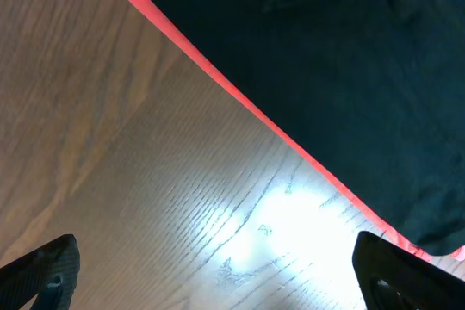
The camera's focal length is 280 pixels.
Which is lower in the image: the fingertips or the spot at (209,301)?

In the image, the spot at (209,301) appears lower than the fingertips.

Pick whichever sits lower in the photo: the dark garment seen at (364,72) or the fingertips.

In the photo, the fingertips appear lower than the dark garment seen at (364,72).

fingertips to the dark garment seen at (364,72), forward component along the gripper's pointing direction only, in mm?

Still 199 millimetres.

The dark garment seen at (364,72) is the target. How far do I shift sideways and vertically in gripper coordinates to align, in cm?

To center the dark garment seen at (364,72) on the tool axis, the gripper moves 14.1 centimetres right and 3.2 centimetres up.

